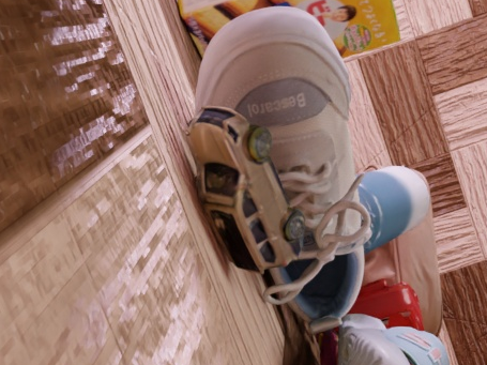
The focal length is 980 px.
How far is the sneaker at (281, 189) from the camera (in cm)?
57.5
